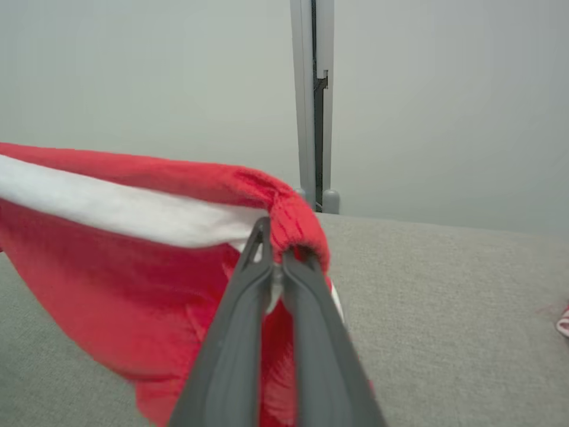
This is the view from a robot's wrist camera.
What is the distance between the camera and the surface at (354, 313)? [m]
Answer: 0.247 metres
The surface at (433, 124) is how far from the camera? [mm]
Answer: 550 millimetres
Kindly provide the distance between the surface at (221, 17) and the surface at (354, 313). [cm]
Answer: 56.9 centimetres
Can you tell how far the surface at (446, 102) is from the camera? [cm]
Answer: 52.4 centimetres
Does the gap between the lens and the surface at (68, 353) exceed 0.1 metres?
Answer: Yes
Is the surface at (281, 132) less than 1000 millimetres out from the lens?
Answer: Yes
